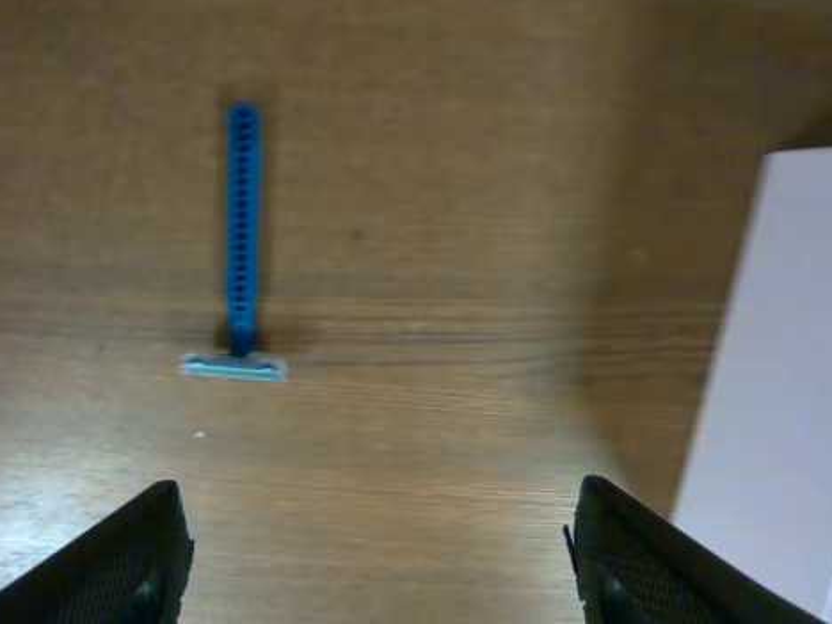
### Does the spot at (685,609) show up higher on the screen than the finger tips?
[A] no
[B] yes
A

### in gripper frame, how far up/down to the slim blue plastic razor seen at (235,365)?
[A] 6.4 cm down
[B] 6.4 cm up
A

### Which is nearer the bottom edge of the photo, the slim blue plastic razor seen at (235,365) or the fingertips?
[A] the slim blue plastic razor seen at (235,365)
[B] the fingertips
B

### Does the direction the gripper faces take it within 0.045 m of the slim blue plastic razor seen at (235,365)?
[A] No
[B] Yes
A

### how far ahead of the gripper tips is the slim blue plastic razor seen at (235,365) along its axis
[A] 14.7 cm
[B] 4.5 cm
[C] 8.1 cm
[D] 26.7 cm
A

